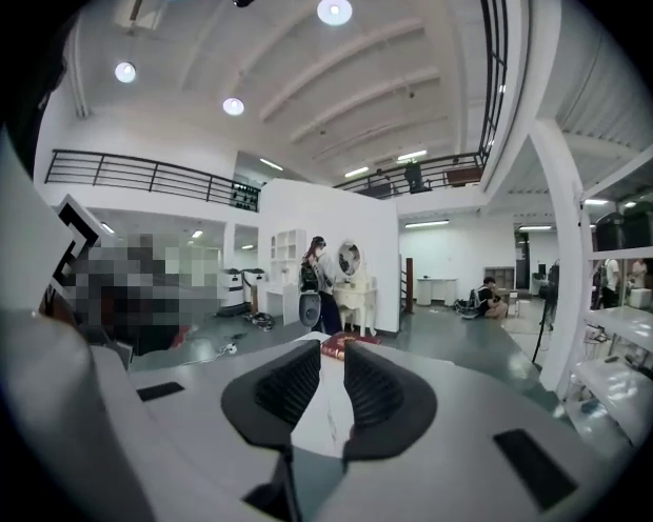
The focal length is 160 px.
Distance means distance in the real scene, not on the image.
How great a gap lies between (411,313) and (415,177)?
11.424 ft

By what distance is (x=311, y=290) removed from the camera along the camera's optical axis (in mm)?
2044

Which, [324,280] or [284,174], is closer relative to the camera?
[324,280]

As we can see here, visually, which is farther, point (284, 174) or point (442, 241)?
point (284, 174)

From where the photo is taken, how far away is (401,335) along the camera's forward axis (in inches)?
93.05

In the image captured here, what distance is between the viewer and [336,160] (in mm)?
6843

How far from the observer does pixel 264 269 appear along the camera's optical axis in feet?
13.539

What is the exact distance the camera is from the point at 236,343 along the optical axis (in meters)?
2.020

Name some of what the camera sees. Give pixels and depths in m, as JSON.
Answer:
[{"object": "red hardback book", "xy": [334, 344], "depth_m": 0.634}]

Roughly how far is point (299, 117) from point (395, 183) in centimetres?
415.1

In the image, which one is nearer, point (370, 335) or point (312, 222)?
point (370, 335)

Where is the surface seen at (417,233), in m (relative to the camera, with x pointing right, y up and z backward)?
(2.735, 0.845, -4.348)

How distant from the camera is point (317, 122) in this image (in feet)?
15.080

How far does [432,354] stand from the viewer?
1687 millimetres

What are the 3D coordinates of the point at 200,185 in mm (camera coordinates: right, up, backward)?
(-3347, 1985, -3388)

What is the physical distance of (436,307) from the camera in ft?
12.094

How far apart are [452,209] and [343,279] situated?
10.064ft

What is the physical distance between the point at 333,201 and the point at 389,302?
210.5 centimetres
